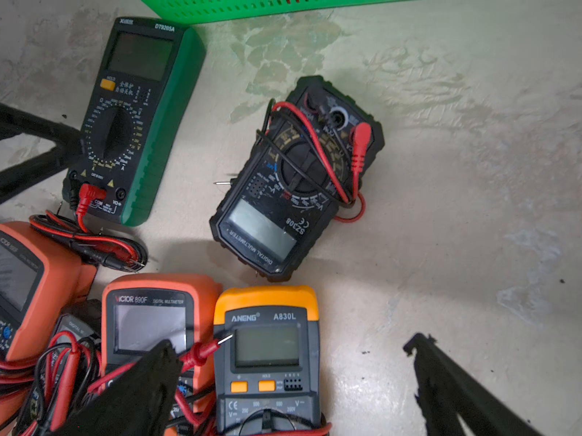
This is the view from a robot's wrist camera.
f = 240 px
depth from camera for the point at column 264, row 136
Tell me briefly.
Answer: Roughly 6.0 inches from the viewpoint.
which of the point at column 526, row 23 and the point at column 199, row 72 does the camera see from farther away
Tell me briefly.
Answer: The point at column 199, row 72 is more distant.
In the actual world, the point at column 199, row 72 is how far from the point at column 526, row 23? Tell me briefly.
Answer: About 10.4 inches, straight-line.
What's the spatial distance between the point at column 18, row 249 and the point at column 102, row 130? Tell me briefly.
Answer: Somewhere around 4.5 inches.
